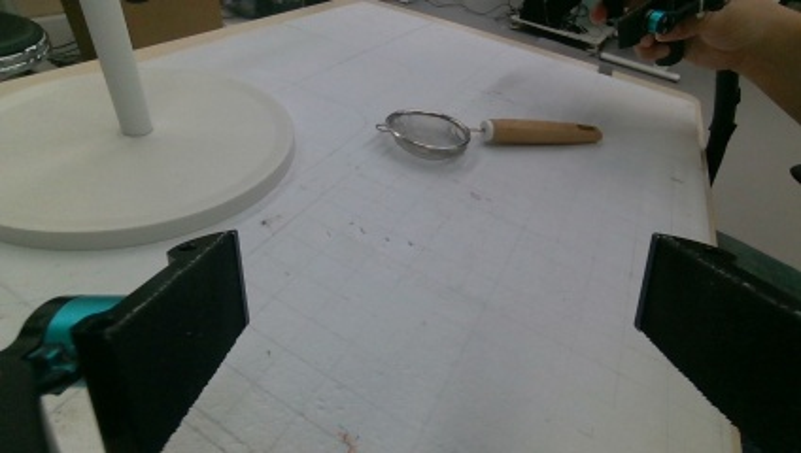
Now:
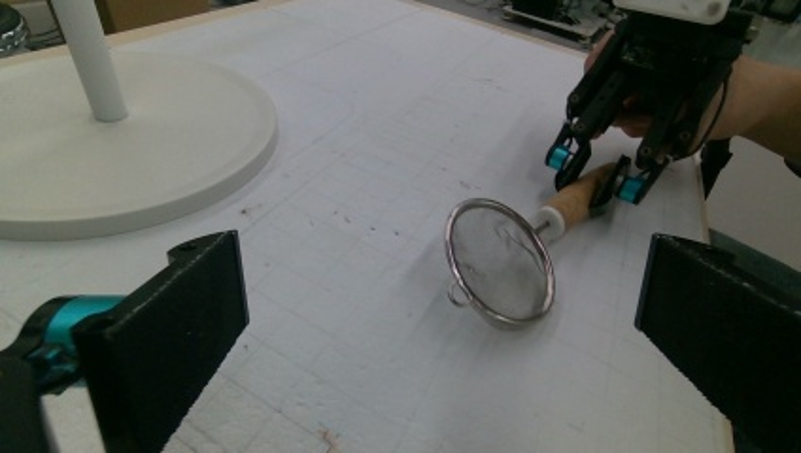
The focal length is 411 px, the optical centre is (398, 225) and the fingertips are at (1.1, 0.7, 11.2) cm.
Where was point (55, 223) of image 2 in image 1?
[89, 234]
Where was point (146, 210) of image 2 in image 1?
[173, 221]
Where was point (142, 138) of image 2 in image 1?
[168, 152]
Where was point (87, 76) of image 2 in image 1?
[117, 92]
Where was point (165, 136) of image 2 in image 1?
[189, 150]
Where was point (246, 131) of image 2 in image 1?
[265, 144]
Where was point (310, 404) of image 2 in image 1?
[331, 408]
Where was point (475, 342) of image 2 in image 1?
[486, 351]
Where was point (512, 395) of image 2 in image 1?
[523, 401]
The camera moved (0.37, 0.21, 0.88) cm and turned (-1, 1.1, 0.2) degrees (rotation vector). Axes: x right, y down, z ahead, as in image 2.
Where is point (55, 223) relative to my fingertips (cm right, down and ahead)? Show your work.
Match in image 1: (89, 234)
Lens distortion: small
With the camera's turn undone = (89, 234) rotated by (1, -1.1, -0.2) degrees = (77, 228)
Disparity in x = 77 - 55 = 22 px
Pixels from centre = 77 - 398 = -321 px
Depth = (focal length × move right - pixels from centre × move ahead) / disparity = (411 × 0.37 - (-321) × 0.88) / 22 = (152.07 - (-282.48)) / 22 = 434.55 / 22 = 19.8 cm
Right of the camera ≈ -16.8 cm
Down from the camera ≈ -0.1 cm
From the fingertips = (right, down, depth) - fingertips = (-16.8, -0.1, 19.8) - (1.1, 0.7, 11.2) = (-17.9, -0.8, 8.6) cm
Is that point where the fingertips would close? no
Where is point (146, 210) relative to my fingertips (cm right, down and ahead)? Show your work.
Match in image 1: (173, 221)
Lens distortion: small
With the camera's turn undone = (173, 221) rotated by (1, -1.1, -0.2) degrees = (163, 215)
Disparity in x = 163 - 146 = 17 px
Pixels from centre = 163 - 398 = -235 px
Depth = (focal length × move right - pixels from centre × move ahead) / disparity = (411 × 0.37 - (-235) × 0.88) / 17 = (152.07 - (-206.8)) / 17 = 358.87 / 17 = 21.1 cm
Right of the camera ≈ -13.1 cm
Down from the camera ≈ -0.8 cm
From the fingertips = (right, down, depth) - fingertips = (-13.1, -0.8, 21.1) - (1.1, 0.7, 11.2) = (-14.2, -1.5, 9.9) cm
Is that point where the fingertips would close? no
